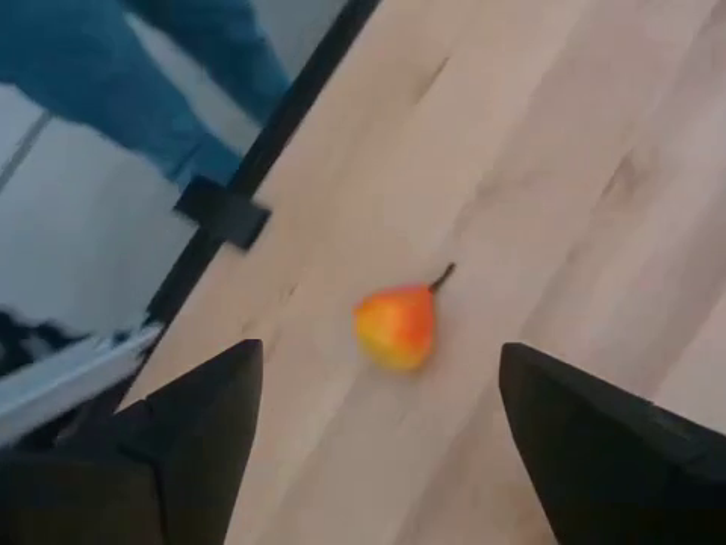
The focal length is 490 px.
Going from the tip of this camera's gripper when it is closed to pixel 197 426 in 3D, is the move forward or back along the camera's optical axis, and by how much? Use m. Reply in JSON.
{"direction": "back", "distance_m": 0.040}

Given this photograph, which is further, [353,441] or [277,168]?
[277,168]

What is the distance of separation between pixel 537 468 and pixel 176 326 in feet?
0.673

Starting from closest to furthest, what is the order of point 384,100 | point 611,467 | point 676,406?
point 611,467
point 676,406
point 384,100

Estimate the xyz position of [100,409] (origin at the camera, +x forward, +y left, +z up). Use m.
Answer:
(0.249, 0.137, -0.071)

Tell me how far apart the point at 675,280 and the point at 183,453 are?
0.576 ft

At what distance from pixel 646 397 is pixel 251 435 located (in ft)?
0.453

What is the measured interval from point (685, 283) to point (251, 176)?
0.660 feet

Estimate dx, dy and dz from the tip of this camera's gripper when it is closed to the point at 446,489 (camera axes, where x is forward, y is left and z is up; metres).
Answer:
(0.072, -0.025, -0.061)

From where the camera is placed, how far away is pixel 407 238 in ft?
0.716

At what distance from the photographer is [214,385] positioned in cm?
8.0

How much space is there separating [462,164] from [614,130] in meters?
0.061

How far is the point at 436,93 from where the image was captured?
236 mm

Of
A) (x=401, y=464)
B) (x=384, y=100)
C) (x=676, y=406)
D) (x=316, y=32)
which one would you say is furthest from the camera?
(x=316, y=32)

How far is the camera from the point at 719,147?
185 millimetres

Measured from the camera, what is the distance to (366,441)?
0.197 metres

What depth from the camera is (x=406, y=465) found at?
0.621 feet

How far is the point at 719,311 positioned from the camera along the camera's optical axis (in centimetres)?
16.9

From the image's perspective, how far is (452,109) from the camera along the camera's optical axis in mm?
230

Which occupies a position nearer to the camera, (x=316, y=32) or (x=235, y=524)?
(x=235, y=524)

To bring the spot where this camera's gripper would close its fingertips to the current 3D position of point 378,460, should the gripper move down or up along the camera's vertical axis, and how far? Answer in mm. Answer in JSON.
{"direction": "down", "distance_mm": 55}

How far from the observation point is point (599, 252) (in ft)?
0.618

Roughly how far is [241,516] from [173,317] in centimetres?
10.4

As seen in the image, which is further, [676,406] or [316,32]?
[316,32]

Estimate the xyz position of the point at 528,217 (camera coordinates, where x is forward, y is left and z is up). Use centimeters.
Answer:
(20.2, -6.7, 2.2)

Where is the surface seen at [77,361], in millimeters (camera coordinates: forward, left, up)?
(235, 140, -44)

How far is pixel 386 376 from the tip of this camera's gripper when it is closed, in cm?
9.6
